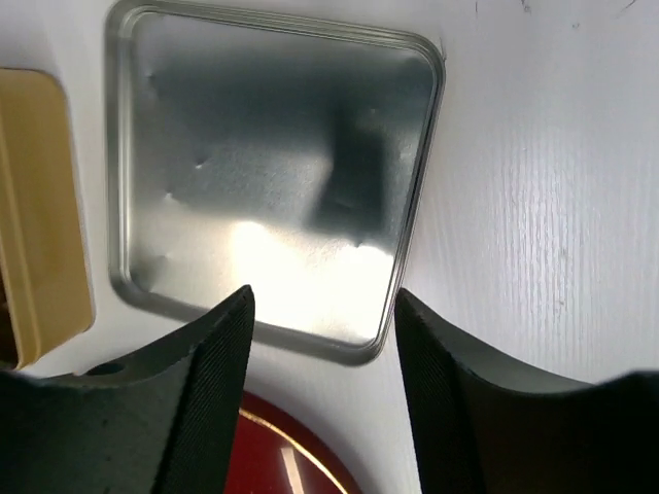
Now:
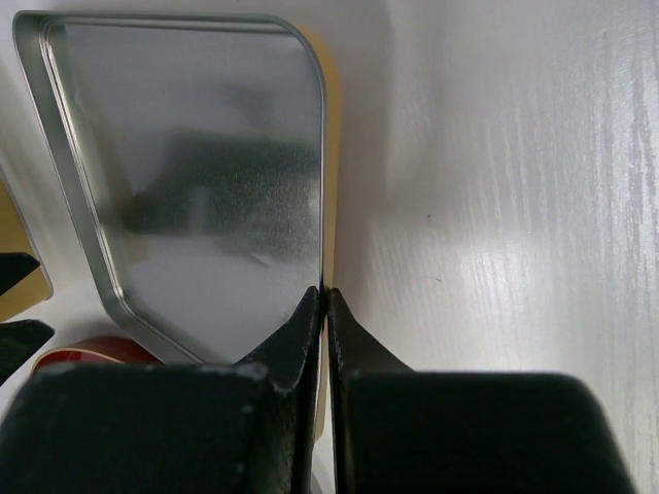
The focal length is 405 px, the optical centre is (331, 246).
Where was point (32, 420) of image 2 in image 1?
on the gripper
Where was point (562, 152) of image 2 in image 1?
out of view
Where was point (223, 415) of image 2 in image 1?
on the gripper
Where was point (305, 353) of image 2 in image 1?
on the gripper
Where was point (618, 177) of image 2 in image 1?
out of view
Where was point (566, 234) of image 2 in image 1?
out of view
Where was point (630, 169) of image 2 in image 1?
out of view
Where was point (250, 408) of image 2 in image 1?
on the gripper
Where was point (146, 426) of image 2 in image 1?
on the gripper
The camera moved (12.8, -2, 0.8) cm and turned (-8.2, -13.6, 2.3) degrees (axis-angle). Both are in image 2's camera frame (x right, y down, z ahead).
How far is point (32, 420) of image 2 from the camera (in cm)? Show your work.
Match in image 1: it moves with the camera, so can't triangulate
Estimated depth: about 3.0 cm
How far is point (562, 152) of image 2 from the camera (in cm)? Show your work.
Match in image 1: out of view, so can't triangulate
Estimated depth: about 13.8 cm
